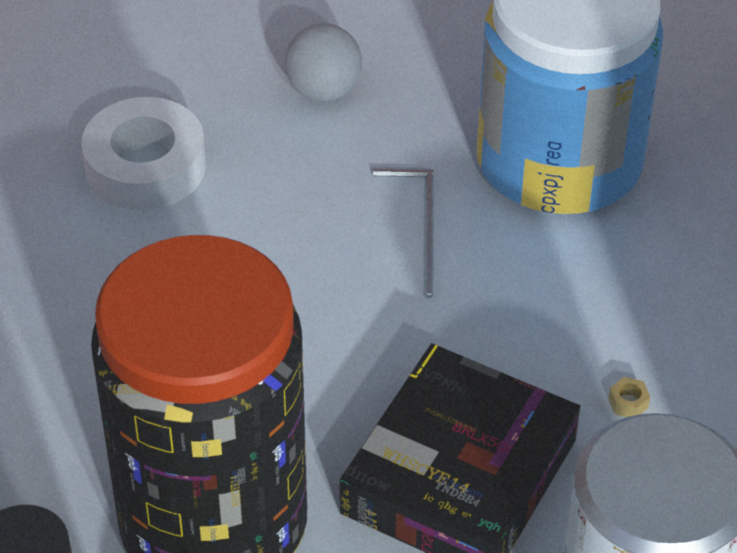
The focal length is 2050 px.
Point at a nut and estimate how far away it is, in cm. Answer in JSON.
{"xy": [631, 389], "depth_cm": 93.1}
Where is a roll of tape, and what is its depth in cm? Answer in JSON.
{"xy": [147, 177], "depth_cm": 99.6}
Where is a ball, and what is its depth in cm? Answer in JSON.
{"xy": [323, 62], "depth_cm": 102.9}
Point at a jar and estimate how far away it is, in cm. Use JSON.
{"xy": [202, 399], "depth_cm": 76.1}
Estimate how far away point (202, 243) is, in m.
0.798
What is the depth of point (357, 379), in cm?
93.9
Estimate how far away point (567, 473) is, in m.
0.905
